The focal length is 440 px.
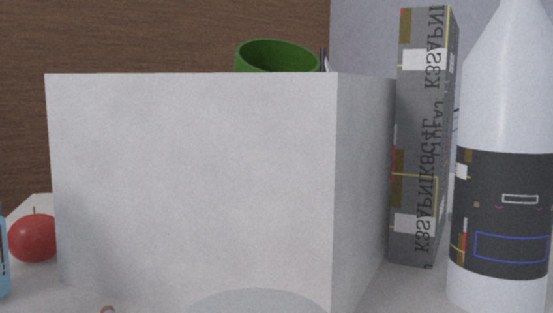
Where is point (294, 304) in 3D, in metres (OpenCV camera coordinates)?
(0.008, 0.068, 0.203)

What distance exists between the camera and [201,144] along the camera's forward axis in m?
0.372

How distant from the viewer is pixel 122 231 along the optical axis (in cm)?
42.3

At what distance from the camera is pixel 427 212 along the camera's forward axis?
19.95 inches

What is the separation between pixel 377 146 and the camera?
46.9cm

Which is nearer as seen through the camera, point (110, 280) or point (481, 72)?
point (481, 72)

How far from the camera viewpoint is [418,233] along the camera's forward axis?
1.688ft

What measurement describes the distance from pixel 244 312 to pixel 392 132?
395 mm

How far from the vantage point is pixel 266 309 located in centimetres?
19.9

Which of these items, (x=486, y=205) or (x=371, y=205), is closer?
(x=486, y=205)

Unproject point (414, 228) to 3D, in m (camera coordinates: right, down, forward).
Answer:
(0.161, 0.084, 0.516)

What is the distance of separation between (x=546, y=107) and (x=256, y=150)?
9.69 inches

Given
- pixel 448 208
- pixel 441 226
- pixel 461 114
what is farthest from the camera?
pixel 448 208

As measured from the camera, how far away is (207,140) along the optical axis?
0.369 metres

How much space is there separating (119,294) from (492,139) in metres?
0.380

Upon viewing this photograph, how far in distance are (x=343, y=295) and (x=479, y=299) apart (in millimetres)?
136

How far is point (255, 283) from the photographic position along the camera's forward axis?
1.210 feet

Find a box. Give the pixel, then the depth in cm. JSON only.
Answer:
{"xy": [422, 133], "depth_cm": 49.7}
